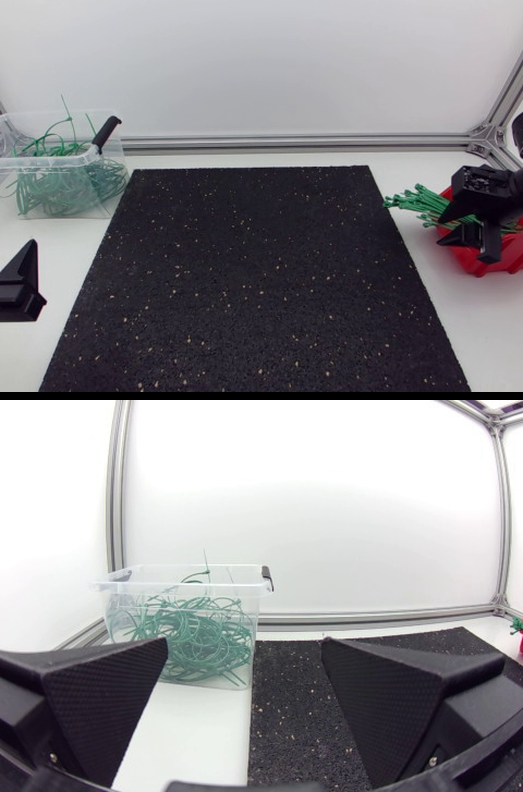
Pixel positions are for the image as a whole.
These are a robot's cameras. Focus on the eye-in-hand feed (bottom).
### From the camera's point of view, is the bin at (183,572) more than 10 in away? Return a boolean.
True

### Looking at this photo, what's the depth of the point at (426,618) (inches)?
25

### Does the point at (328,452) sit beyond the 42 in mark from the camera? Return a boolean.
False

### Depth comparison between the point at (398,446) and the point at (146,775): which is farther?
point at (398,446)

